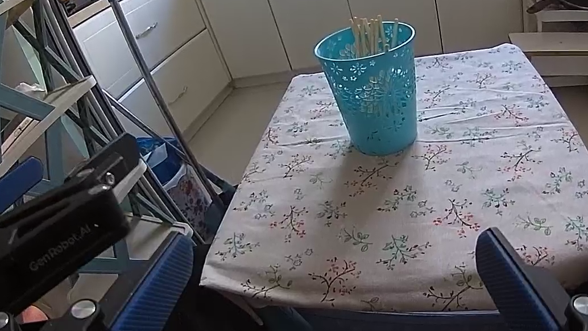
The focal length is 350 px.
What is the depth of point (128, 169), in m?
0.152
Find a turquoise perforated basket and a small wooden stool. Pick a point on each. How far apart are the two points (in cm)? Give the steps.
Turquoise perforated basket: at (372, 92), depth ≈ 43.1 cm
Small wooden stool: at (563, 43), depth ≈ 95.5 cm
Offset in the image plane ≈ 76.1 cm
Depth offset = 95.5 - 43.1 = 52.4 cm
Distance = sqrt(offset in the image plane^2 + depth offset^2) = sqrt(76.1^2 + 52.4^2) = 92.4 cm
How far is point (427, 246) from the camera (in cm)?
35.0
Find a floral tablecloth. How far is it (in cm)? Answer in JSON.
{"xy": [446, 189], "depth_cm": 41.2}
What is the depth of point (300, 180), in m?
0.494
